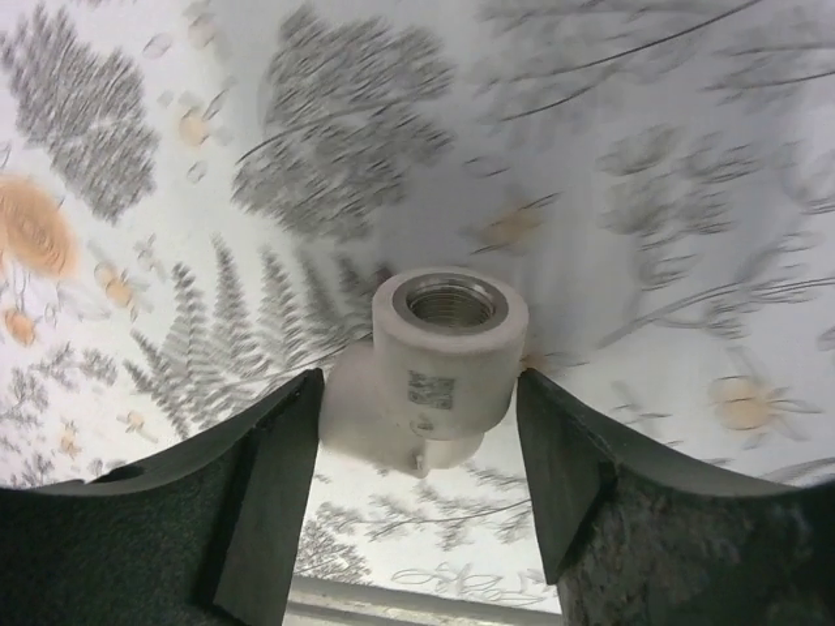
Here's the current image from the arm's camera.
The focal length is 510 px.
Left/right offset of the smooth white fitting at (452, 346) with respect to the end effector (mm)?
Right: 7 mm.
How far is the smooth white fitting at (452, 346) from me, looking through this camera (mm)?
112 mm.
